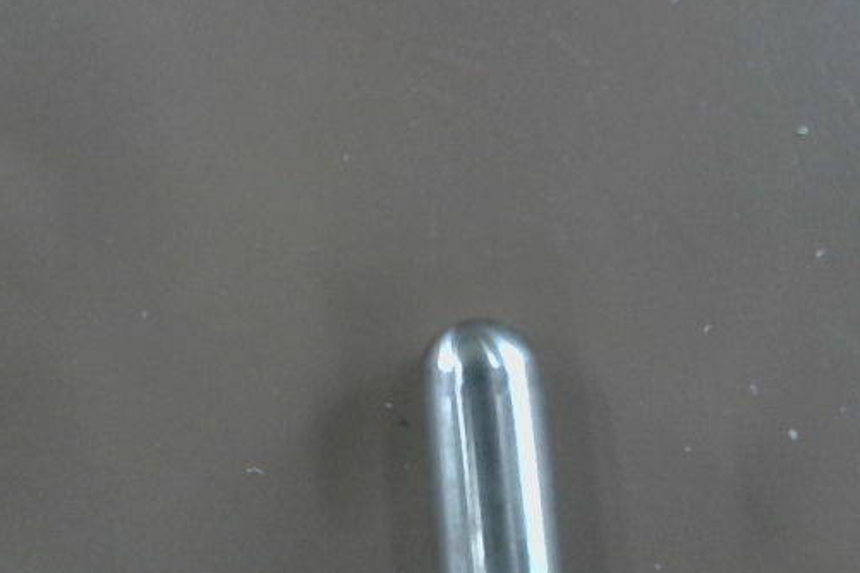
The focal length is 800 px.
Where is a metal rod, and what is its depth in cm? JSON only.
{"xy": [484, 400], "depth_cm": 15.9}
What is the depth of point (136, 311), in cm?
17.5
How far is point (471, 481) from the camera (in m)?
0.158
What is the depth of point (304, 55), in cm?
17.8
